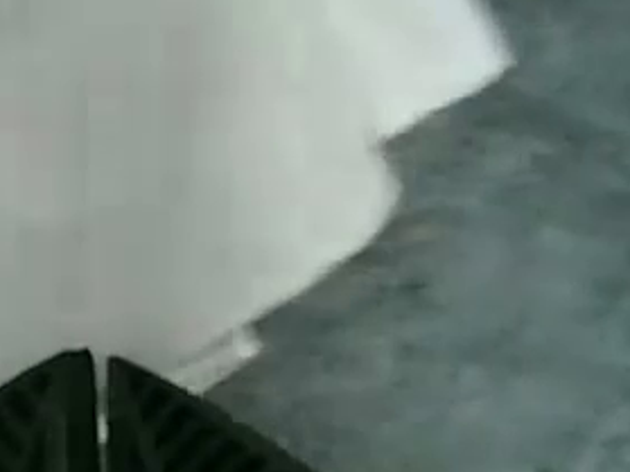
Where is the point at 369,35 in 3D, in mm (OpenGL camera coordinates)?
(7, 26, -135)

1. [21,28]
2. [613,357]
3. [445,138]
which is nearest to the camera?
[21,28]

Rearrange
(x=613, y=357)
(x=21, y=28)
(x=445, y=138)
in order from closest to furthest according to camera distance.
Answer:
(x=21, y=28)
(x=445, y=138)
(x=613, y=357)

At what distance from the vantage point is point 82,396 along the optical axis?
12.2 centimetres

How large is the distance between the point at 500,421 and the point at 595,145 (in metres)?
0.052

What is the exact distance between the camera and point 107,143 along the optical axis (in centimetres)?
13.6

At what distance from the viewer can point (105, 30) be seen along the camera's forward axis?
128mm

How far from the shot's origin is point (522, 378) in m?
0.173

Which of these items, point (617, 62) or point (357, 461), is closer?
point (617, 62)

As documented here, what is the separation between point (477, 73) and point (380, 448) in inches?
2.69

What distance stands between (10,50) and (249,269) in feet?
0.159

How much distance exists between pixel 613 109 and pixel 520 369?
0.046m

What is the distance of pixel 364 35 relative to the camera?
0.135 metres

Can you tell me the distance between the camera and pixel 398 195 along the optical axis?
0.491 ft

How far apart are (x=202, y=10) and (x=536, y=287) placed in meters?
0.069

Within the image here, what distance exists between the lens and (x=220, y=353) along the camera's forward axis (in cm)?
15.9

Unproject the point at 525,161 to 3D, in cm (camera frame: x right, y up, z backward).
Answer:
(2.9, 1.1, -15.0)

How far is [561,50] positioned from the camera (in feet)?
0.466

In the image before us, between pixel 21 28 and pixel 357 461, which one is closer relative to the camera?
pixel 21 28

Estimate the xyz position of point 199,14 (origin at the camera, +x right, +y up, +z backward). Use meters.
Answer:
(-0.015, 0.028, -0.129)

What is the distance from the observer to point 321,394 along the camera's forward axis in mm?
168

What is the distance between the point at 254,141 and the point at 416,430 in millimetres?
62
